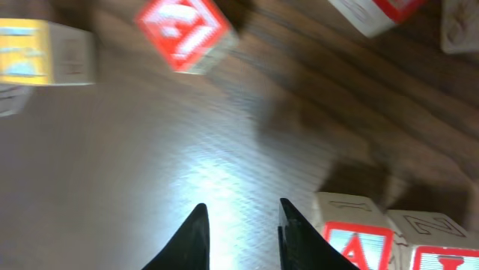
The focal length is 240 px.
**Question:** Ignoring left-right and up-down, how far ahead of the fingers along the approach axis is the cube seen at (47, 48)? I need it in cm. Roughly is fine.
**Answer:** around 5 centimetres

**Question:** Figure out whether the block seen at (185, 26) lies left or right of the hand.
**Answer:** left

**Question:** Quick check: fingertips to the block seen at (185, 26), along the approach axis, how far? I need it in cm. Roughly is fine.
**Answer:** around 4 centimetres

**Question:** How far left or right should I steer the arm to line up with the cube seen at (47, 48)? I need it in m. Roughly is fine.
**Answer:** 0.09 metres left

